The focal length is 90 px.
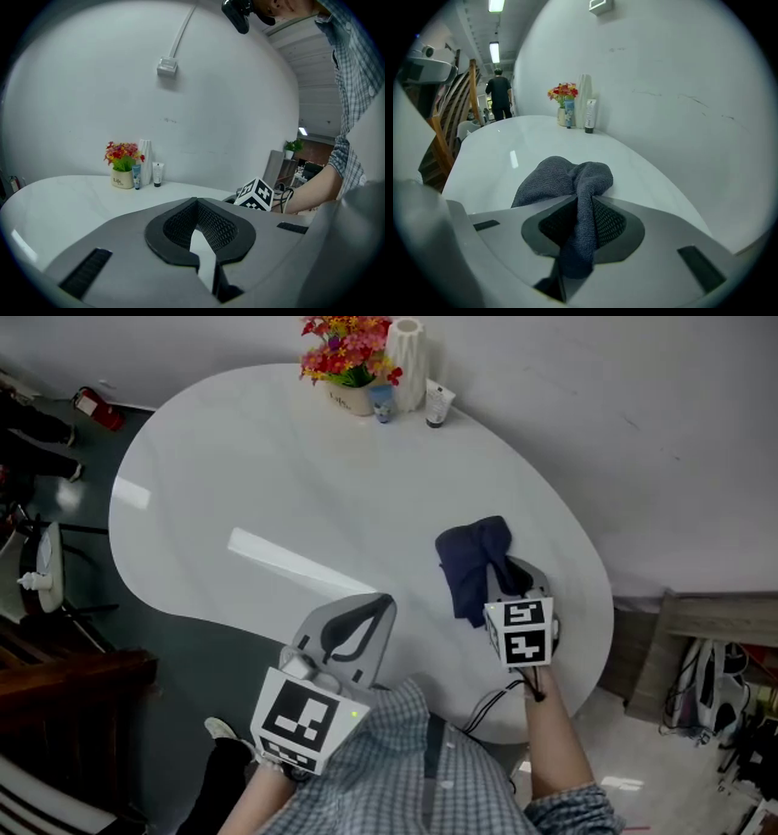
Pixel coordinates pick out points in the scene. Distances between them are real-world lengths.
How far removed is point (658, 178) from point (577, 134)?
0.267 metres

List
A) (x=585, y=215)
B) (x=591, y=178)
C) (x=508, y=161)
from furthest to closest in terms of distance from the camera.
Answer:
(x=508, y=161) → (x=591, y=178) → (x=585, y=215)

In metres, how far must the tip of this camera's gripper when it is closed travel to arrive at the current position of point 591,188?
0.018

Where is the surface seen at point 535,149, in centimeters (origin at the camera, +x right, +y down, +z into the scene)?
(-13.0, -0.9, 22.0)

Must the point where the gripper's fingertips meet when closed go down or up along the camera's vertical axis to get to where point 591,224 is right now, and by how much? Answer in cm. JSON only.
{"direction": "down", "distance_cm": 2.5}

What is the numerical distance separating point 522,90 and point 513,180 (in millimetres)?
2071

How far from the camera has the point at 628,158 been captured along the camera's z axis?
215mm

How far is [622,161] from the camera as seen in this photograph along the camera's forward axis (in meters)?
0.203

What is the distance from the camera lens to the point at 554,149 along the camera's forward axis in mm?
226

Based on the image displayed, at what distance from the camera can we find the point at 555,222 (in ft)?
0.211

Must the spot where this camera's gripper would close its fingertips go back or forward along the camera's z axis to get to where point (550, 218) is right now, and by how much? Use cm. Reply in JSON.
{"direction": "back", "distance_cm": 4.7}

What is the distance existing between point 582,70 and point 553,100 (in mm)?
338

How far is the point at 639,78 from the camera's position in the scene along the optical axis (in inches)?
7.76

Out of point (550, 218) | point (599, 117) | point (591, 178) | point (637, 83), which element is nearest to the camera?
point (550, 218)

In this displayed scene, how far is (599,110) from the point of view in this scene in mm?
344

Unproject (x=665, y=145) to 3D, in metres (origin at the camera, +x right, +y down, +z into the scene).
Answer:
(0.230, -0.024, 0.211)

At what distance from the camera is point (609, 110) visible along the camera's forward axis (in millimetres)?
312

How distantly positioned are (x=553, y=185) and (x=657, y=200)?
163mm

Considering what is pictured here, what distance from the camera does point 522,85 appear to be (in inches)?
48.93

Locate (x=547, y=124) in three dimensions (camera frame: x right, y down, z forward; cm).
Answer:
(-18.3, -14.1, 41.4)

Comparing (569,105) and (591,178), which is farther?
(569,105)

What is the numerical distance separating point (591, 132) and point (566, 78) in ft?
1.202

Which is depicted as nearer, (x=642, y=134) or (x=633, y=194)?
(x=633, y=194)

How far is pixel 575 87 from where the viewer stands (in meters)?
0.295

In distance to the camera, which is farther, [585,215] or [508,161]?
[508,161]

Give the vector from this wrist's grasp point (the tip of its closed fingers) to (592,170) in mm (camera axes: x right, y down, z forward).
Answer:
(17, -29, 24)

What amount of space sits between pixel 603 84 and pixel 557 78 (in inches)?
14.54
